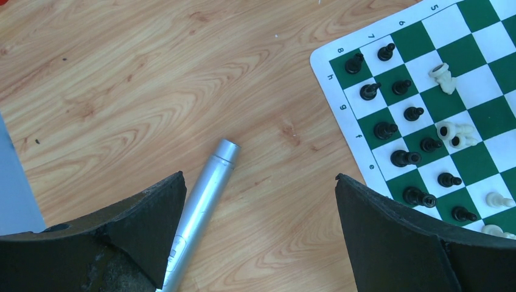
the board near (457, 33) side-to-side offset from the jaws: Right by 21.5 cm
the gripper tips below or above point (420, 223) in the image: Above
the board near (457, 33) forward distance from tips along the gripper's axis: 19.9 cm
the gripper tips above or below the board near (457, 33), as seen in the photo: Below
